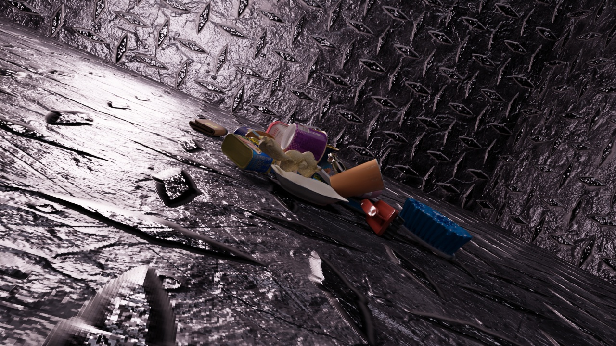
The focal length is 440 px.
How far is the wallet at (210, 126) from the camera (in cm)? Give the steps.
Edge pixels: (191, 120), (225, 134)
True span ~ 11.5 cm
Apparent span = sqrt((225 - 191)**2 + (134 - 120)**2) = 37 px
Depth = focal length * true span / apparent span = 440 * 11.5 / 37 = 136.8 cm
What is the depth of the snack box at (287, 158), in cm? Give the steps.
Edge pixels: (258, 146), (321, 168)
True span ~ 17.1 cm
Apparent span = sqrt((321 - 258)**2 + (168 - 146)**2) = 67 px
Depth = focal length * true span / apparent span = 440 * 17.1 / 67 = 112.3 cm
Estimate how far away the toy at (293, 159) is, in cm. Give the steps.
Edge pixels: (258, 146), (321, 168)
True span ~ 14.5 cm
Apparent span = sqrt((321 - 258)**2 + (168 - 146)**2) = 67 px
Depth = focal length * true span / apparent span = 440 * 14.5 / 67 = 95.2 cm
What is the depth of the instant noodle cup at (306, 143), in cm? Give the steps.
Edge pixels: (282, 135), (325, 149)
True span ~ 12.6 cm
Apparent span = sqrt((325 - 282)**2 + (149 - 135)**2) = 45 px
Depth = focal length * true span / apparent span = 440 * 12.6 / 45 = 123.2 cm
